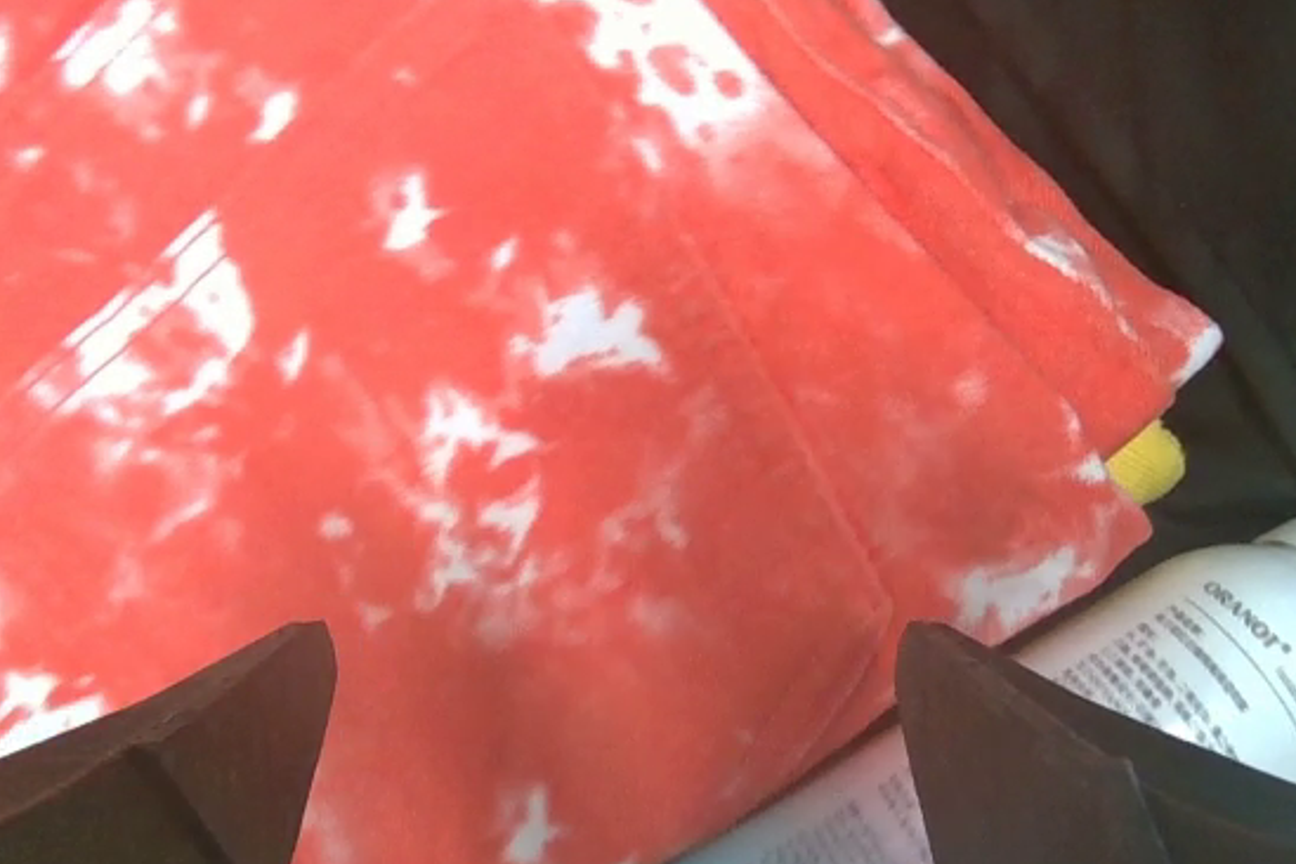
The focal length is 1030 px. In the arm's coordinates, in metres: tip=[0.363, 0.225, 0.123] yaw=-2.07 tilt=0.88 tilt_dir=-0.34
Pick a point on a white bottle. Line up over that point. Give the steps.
White bottle: pixel (1254, 648)
Spot straight below the gripper: (644, 622)
Offset right in the image ≈ 0.098 m
Offset up in the image ≈ -0.002 m
Image right, in the arm's axes = (cos(yaw), sin(yaw)) = (cos(-2.07), sin(-2.07)) = (-0.479, -0.878)
Image up, in the arm's axes = (-sin(yaw), cos(yaw)) = (0.878, -0.479)
Move = offset right × image right + offset up × image up = 0.098 × (-0.479, -0.878) + (-0.002) × (0.878, -0.479) = (-0.049, -0.085) m
Goal = tip + move = (0.363, 0.225) + (-0.049, -0.085) = (0.314, 0.140) m
Length of the move = √((-0.049)² + (-0.085)²) = 0.098 m
Lined up to begin with (within 0.02 m)? 0.098 ≥ 0.02, so no
